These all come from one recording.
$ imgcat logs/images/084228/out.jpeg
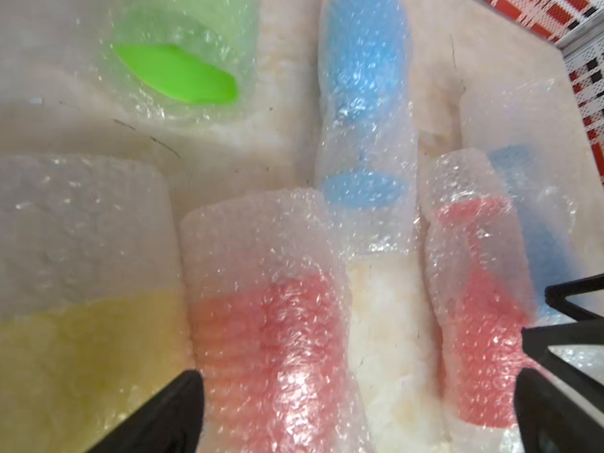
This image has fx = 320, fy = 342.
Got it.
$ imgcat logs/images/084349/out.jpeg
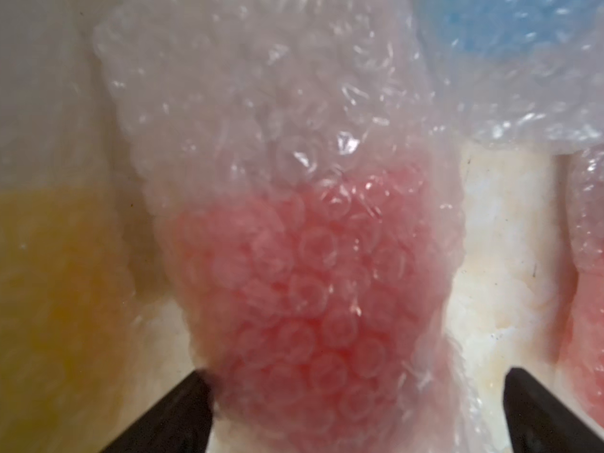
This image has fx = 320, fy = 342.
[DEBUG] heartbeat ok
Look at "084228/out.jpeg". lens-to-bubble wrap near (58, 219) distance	14.7 cm.
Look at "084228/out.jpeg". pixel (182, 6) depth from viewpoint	19.2 cm.
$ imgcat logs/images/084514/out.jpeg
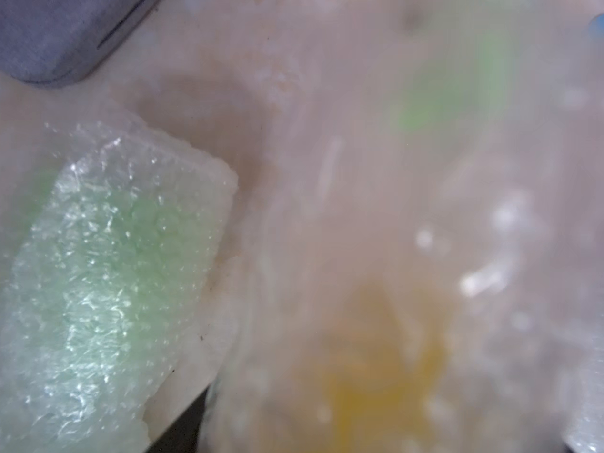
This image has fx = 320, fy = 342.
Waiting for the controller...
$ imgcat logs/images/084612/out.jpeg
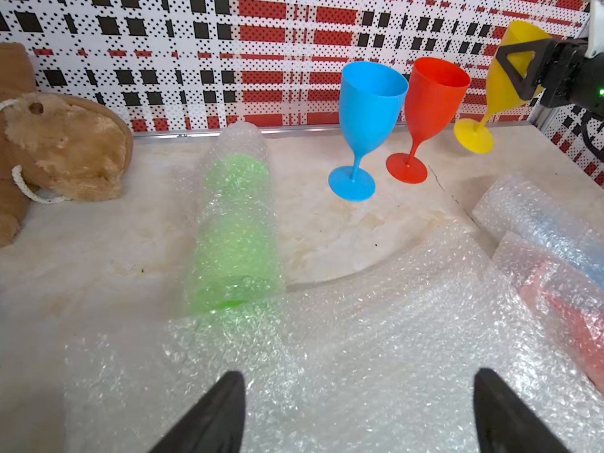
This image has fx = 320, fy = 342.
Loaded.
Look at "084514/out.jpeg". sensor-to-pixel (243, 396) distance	9.2 cm.
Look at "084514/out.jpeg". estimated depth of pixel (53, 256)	15.8 cm.
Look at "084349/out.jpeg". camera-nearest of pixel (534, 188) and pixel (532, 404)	Pixel (532, 404).
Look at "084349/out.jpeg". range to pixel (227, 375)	9.8 cm.
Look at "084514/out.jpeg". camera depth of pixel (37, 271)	15.9 cm.
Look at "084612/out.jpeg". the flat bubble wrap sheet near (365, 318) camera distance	35.8 cm.
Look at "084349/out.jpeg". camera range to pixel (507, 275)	16.9 cm.
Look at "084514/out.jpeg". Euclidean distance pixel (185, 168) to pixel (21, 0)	14.8 cm.
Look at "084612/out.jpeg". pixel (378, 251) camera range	41.9 cm.
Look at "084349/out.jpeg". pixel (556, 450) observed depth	6.7 cm.
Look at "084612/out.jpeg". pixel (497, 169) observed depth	54.8 cm.
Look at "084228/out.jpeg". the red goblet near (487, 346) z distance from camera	23.9 cm.
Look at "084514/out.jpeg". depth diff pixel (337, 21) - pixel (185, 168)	9.3 cm.
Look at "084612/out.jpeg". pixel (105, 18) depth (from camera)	44.3 cm.
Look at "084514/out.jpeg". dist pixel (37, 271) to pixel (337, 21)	24.9 cm.
